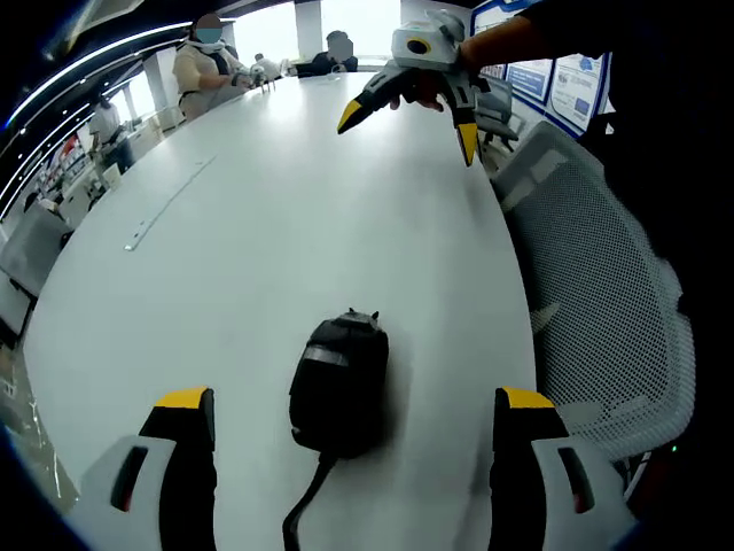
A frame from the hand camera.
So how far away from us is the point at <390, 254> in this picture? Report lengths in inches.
roughly 10 in

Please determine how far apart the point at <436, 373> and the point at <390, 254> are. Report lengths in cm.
roughly 13 cm

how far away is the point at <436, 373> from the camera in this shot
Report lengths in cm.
roughly 19 cm

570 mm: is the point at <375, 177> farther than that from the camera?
no

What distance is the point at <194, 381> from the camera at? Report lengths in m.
roughly 0.18 m

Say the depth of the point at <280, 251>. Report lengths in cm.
roughly 27 cm

